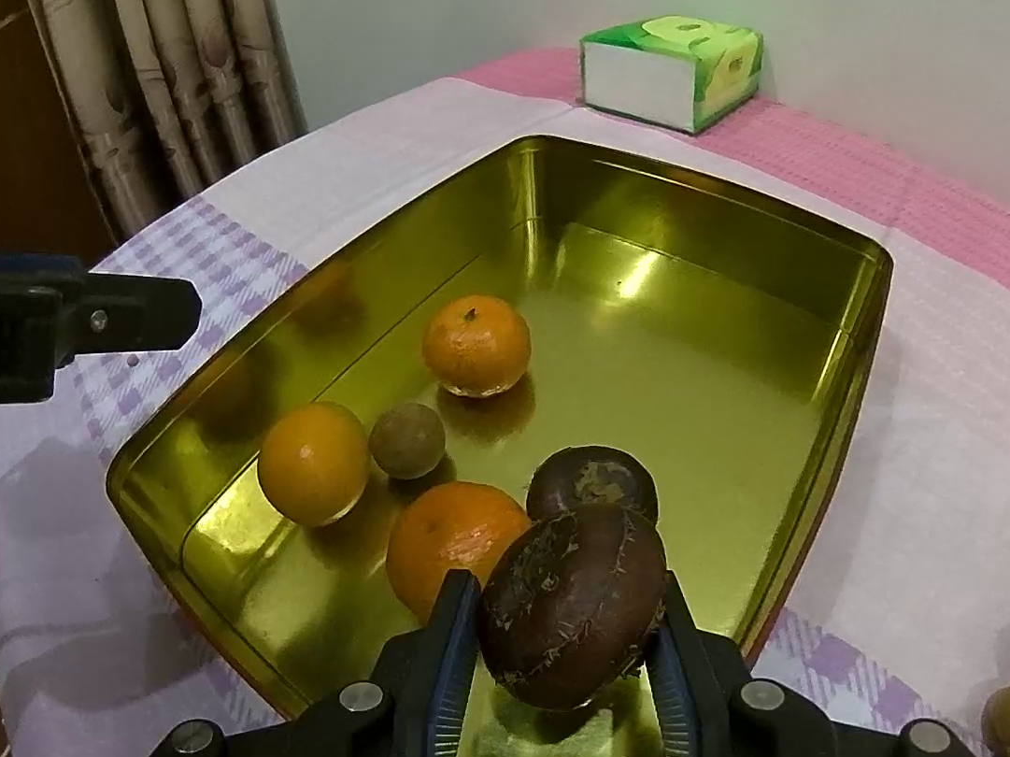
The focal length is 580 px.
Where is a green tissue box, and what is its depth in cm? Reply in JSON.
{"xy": [669, 73], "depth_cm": 32.6}
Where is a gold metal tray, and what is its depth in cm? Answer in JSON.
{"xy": [822, 404], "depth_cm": 20.0}
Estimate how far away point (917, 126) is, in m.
0.331
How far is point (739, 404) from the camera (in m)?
0.202
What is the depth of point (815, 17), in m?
0.325
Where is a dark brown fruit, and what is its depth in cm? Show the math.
Position in the image: (593, 479)
Endpoints: (530, 483), (654, 484)
Size in pixels = √((654 - 530)² + (484 - 483)²) = 124 px
True size ≈ 3.5 cm
Depth = focal length × true size / size in pixels = 580 × 3.5 / 124 = 16.4 cm
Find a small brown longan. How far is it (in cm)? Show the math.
Position in the image: (407, 442)
Endpoints: (375, 462), (442, 421)
Size in pixels = √((442 - 375)² + (462 - 421)²) = 79 px
True size ≈ 2.5 cm
Depth = focal length × true size / size in pixels = 580 × 2.5 / 79 = 18.4 cm
